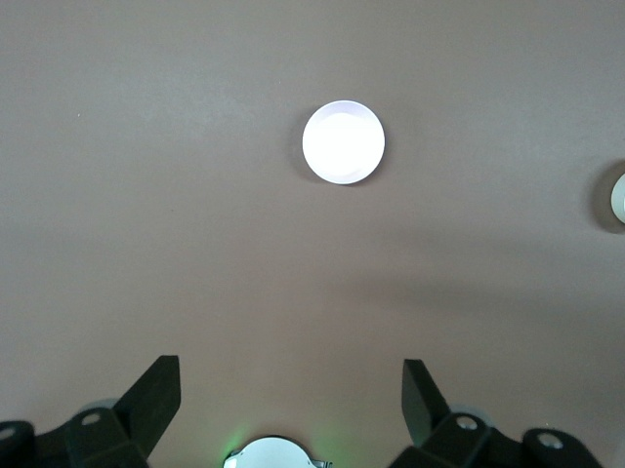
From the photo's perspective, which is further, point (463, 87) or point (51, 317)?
point (51, 317)

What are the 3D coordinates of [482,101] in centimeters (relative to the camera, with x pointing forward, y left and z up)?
(57.5, -25.6, 20.9)

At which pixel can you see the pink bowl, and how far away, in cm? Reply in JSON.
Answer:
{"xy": [343, 143], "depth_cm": 58.4}

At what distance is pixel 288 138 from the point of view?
0.597 meters

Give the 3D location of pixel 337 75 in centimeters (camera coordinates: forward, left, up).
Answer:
(57.7, -3.3, 24.9)

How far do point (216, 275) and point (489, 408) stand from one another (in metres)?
0.537

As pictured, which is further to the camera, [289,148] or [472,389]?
[472,389]

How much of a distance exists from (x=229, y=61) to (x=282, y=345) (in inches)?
18.63

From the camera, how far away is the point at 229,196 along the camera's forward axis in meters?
0.617

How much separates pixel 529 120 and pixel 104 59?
2.183 ft

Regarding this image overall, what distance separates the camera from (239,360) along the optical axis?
0.672 meters

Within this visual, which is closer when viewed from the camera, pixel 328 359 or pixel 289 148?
pixel 289 148

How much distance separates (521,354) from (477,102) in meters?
0.428

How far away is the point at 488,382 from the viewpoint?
660 millimetres

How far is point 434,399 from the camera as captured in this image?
120 mm

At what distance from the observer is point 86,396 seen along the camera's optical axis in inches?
27.48

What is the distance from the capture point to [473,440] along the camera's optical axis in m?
0.099

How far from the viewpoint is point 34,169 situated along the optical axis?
2.032 feet
